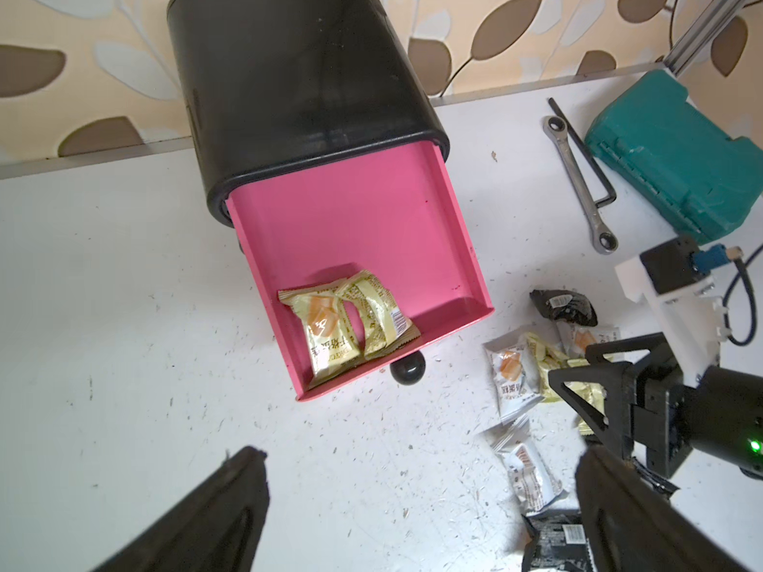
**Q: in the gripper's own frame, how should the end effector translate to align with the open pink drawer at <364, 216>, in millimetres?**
Left 54 mm, up 2 mm.

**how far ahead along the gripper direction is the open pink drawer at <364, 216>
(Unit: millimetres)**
223 mm.

